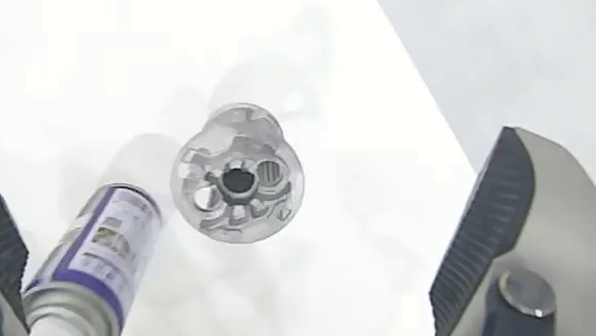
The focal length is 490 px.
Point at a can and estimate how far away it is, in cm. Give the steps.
Pixel: (97, 255)
Edge pixels: (58, 244), (133, 300)
Span in the image = √((133 − 58)² + (300 − 244)²) = 94 px
Real span ≈ 3.9 cm
Depth = focal length × real span ÷ span in the image = 490 × 3.9 ÷ 94 = 20.3 cm
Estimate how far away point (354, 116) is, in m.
0.257
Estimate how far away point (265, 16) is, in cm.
23.9
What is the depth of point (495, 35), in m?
0.846
